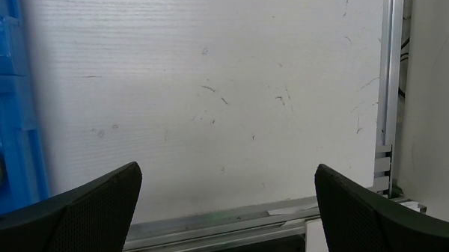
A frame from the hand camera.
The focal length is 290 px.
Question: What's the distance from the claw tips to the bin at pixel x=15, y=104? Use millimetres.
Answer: Close to 177 millimetres.

